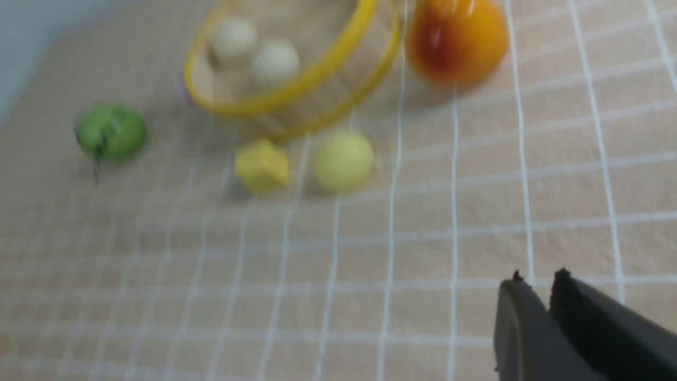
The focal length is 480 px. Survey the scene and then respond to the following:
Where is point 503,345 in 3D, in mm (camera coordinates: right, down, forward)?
(30, 28, 94)

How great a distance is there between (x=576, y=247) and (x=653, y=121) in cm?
9.5

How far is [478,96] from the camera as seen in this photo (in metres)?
0.378

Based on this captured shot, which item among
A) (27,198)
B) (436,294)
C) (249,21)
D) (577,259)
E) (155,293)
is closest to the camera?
(577,259)

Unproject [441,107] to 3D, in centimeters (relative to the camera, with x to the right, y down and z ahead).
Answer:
(7.6, -7.5, 39.1)

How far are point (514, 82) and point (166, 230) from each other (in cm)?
35.9

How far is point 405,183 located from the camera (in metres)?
0.374

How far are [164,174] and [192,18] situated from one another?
27.1 cm

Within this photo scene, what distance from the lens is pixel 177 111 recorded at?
0.586 metres

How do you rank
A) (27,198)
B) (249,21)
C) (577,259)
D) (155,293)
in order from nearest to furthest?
(577,259), (155,293), (249,21), (27,198)

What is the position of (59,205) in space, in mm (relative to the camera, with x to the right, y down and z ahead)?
(-377, 7, 628)

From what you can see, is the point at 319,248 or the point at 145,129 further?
the point at 145,129

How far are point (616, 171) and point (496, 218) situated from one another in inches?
3.06

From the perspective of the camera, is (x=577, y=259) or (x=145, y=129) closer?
(x=577, y=259)

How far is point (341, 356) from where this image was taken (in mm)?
339

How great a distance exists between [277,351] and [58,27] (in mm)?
874

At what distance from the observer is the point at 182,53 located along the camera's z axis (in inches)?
25.64

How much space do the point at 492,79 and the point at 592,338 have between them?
1.059 feet

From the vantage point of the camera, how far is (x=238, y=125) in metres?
0.465

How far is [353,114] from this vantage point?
1.440 ft

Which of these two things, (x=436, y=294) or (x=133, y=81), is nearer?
(x=436, y=294)

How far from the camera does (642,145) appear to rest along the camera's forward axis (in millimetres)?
299

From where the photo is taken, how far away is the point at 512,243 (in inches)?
12.32
